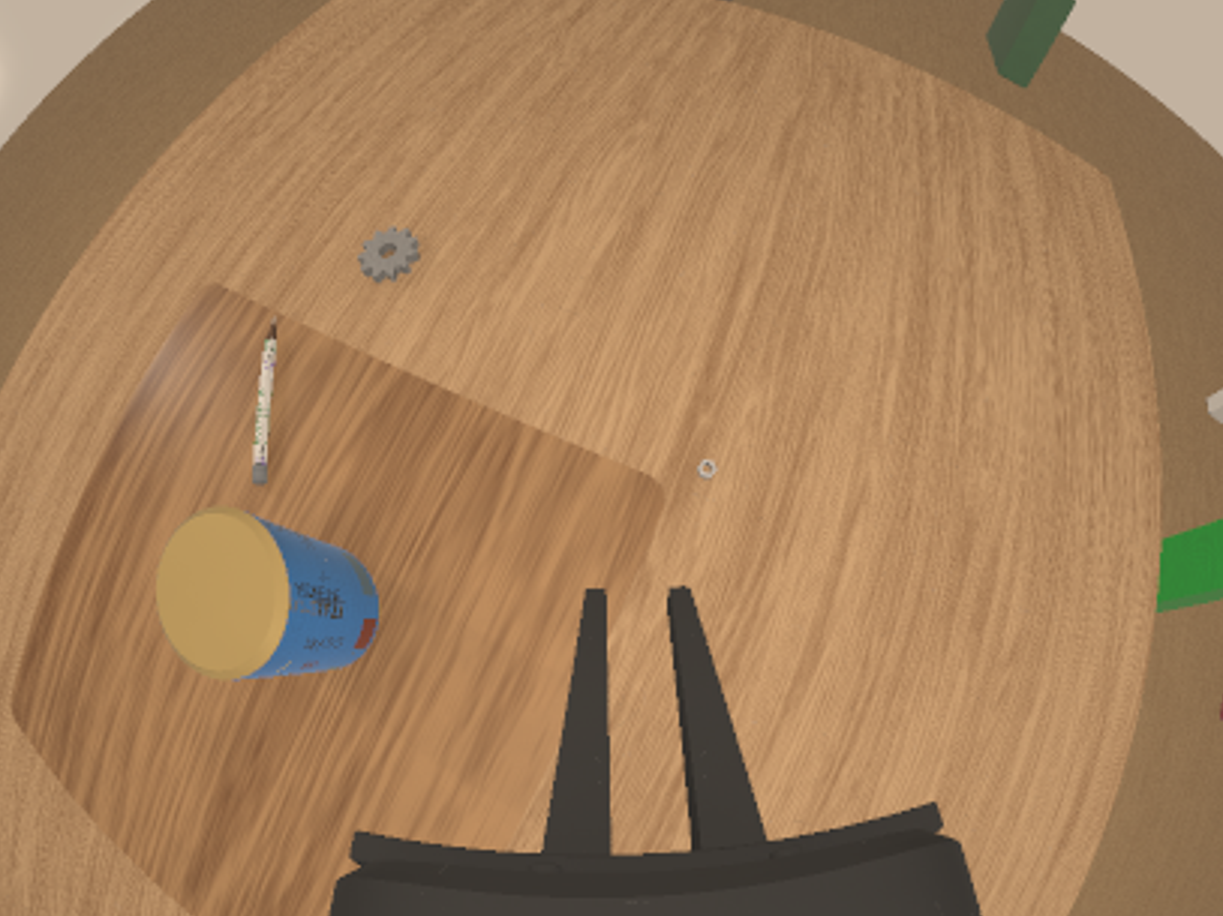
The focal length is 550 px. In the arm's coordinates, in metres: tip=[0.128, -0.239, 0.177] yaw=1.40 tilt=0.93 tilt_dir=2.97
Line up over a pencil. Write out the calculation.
Pencil: pixel (265, 409)
Spot straight below the gripper: (611, 608)
Gap right in the image ≈ -0.223 m
Gap up in the image ≈ 0.110 m
Image right, in the arm's axes = (cos(yaw), sin(yaw)) = (cos(1.40), sin(1.40)) = (0.170, 0.985)
Image up, in the arm's axes = (-sin(yaw), cos(yaw)) = (-0.985, 0.170)
Move = gap right · image right + gap up · image up = -0.223 · (0.170, 0.985) + 0.110 · (-0.985, 0.170) = (-0.146, -0.201) m
New position = tip + move = (0.128, -0.239) + (-0.146, -0.201) = (-0.018, -0.440) m
Length of the move = √((-0.146)² + (-0.201)²) = 0.248 m
Already lined up (within 0.02 m)? 0.248 ≥ 0.02, so no
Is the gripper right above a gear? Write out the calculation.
Gear: pixel (395, 262)
Spot straight below the gripper: (611, 608)
Gap right in the image ≈ -0.148 m
Gap up in the image ≈ 0.221 m
Image right, in the arm's axes = (cos(yaw), sin(yaw)) = (cos(1.40), sin(1.40)) = (0.170, 0.985)
Image up, in the arm's axes = (-sin(yaw), cos(yaw)) = (-0.985, 0.170)
Move = gap right · image right + gap up · image up = -0.148 · (0.170, 0.985) + 0.221 · (-0.985, 0.170) = (-0.243, -0.108) m
New position = tip + move = (0.128, -0.239) + (-0.243, -0.108) = (-0.115, -0.347) m
Length of the move = √((-0.243)² + (-0.108)²) = 0.266 m
Lined up (within 0.02 m)? 0.266 ≥ 0.02, so no
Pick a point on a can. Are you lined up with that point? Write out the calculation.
Can: pixel (262, 599)
Spot straight below the gripper: (611, 608)
Gap right in the image ≈ -0.138 m
Gap up in the image ≈ -0.009 m
Image right, in the arm's axes = (cos(yaw), sin(yaw)) = (cos(1.40), sin(1.40)) = (0.170, 0.985)
Image up, in the arm's axes = (-sin(yaw), cos(yaw)) = (-0.985, 0.170)
Move = gap right · image right + gap up · image up = -0.138 · (0.170, 0.985) + (-0.009) · (-0.985, 0.170) = (-0.015, -0.137) m
New position = tip + move = (0.128, -0.239) + (-0.015, -0.137) = (0.113, -0.376) m
Length of the move = √((-0.015)² + (-0.137)²) = 0.138 m
Lined up (within 0.02 m)? 0.138 ≥ 0.02, so no
